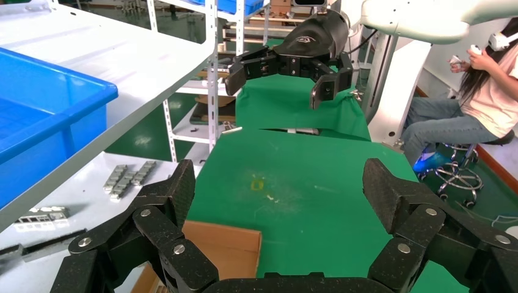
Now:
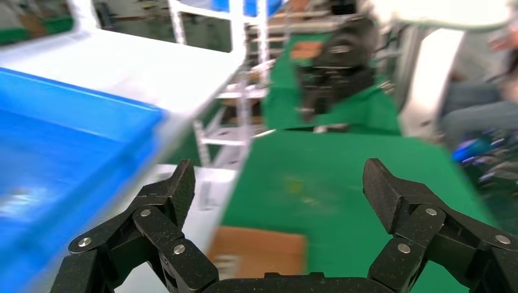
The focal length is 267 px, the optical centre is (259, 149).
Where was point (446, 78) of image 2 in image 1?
[412, 90]
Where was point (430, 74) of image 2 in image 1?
[397, 86]
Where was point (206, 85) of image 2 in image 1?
[173, 72]
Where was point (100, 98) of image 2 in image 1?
[48, 71]
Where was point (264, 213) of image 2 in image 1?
[227, 209]
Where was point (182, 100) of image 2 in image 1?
[145, 85]
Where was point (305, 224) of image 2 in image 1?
[267, 221]
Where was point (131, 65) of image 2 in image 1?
[94, 45]
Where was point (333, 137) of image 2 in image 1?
[304, 138]
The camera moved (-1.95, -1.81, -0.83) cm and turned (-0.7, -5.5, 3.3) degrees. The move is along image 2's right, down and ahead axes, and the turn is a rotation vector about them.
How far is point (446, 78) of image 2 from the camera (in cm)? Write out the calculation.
In image 1: (412, 90)
Lens distortion: small
With the camera's turn undone = (412, 90) rotated by (0.7, 5.5, -3.3) degrees = (445, 73)
Shift in y = 73 - 78 = -5 px, too small to triangulate
Depth by eye ≈ 163.5 cm
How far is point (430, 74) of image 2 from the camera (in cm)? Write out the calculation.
In image 1: (397, 86)
Lens distortion: small
With the camera's turn undone = (397, 86) rotated by (0.7, 5.5, -3.3) degrees = (427, 70)
Shift in y = 70 - 74 = -4 px, too small to triangulate
Depth by eye ≈ 165.6 cm
